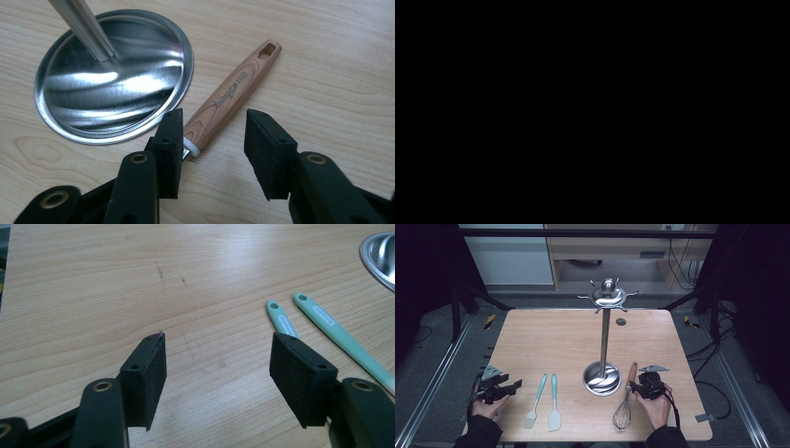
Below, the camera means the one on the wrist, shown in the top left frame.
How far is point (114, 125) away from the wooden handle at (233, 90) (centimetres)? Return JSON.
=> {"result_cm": 9.7}
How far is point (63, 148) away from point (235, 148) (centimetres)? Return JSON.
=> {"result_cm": 13.5}
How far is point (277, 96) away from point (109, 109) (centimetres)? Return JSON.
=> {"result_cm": 13.9}
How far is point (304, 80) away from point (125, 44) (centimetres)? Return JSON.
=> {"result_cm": 16.4}
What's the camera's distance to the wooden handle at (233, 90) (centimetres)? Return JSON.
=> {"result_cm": 15.1}
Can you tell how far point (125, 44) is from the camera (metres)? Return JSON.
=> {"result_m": 0.189}
